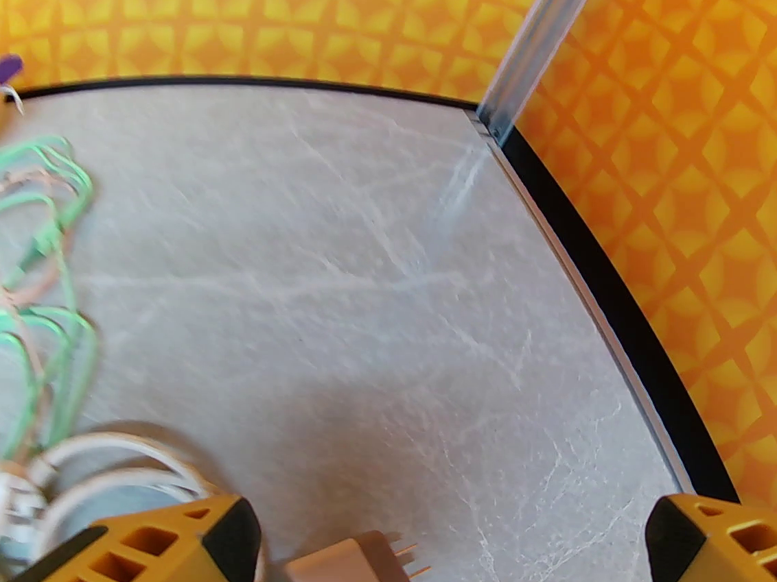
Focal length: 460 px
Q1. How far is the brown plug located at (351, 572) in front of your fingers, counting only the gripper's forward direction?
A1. 3 cm

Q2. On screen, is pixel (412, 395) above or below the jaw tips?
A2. Above

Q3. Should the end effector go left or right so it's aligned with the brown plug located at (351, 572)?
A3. Left

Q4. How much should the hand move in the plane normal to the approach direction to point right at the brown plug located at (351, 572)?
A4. Left: 4 cm / down: 9 cm

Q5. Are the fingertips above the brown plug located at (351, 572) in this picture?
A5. Yes

